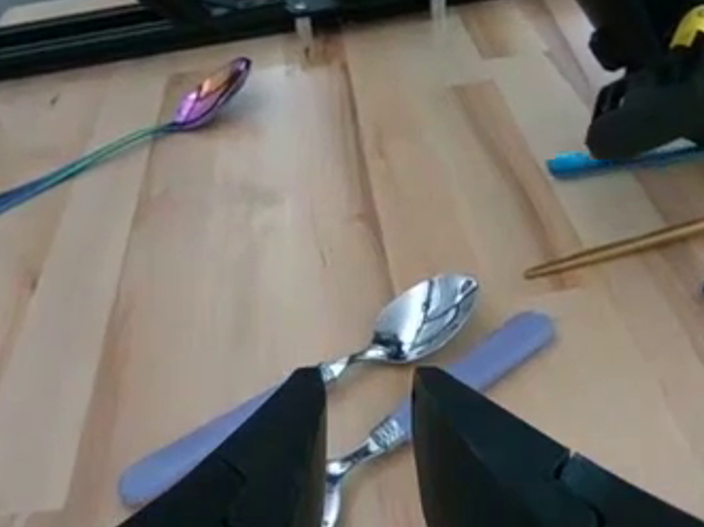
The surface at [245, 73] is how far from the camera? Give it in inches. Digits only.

18.6

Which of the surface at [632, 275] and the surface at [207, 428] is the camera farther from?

surface at [632, 275]

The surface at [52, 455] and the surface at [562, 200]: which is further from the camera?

surface at [562, 200]

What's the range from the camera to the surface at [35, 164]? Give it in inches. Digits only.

18.0

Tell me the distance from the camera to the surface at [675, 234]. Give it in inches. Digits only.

13.3

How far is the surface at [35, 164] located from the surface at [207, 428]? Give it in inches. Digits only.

11.0

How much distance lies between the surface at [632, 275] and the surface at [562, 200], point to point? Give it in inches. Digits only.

2.4

